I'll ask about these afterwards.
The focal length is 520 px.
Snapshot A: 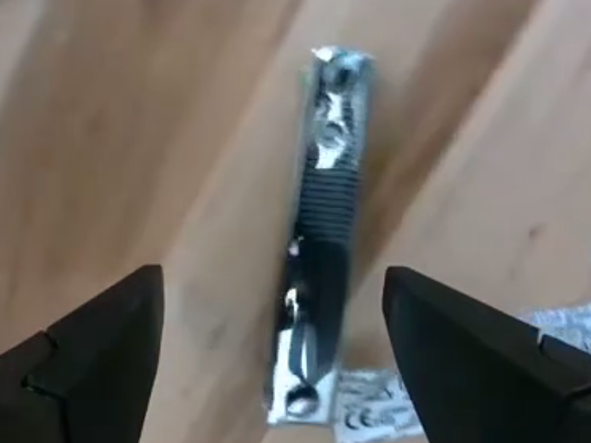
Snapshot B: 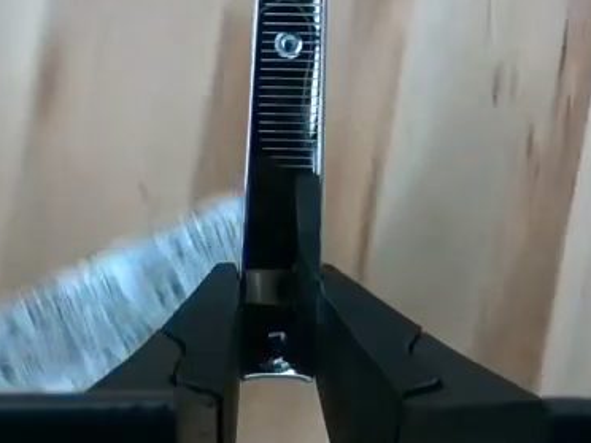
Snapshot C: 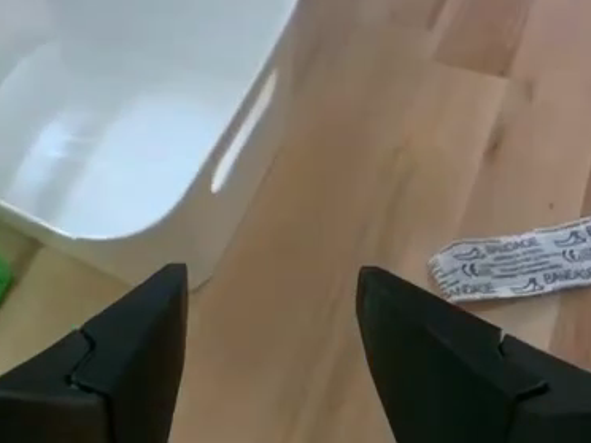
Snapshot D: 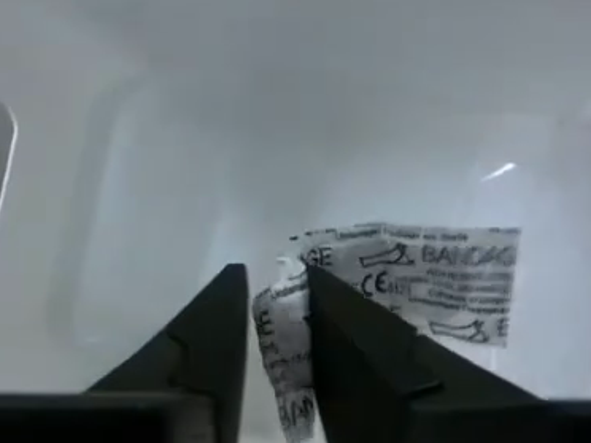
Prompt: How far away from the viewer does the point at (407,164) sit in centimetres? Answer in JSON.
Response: {"estimate_cm": 17.6}

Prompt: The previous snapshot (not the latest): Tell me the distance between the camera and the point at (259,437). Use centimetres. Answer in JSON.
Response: {"estimate_cm": 20.1}

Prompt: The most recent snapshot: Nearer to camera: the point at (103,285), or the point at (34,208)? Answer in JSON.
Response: {"estimate": "point at (34,208)"}

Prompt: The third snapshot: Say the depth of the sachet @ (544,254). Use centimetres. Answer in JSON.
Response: {"estimate_cm": 22.8}

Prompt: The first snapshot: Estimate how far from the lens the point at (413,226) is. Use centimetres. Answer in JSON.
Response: {"estimate_cm": 12.3}

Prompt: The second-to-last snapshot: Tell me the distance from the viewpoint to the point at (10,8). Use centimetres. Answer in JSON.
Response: {"estimate_cm": 27.7}

